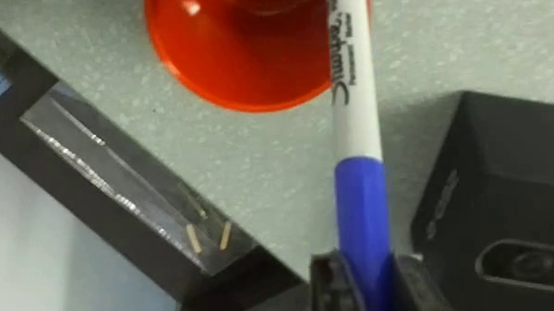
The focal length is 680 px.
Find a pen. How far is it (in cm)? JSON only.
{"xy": [362, 205], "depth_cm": 16.8}
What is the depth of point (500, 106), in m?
0.359
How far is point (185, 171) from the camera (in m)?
0.423
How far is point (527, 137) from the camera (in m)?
0.339
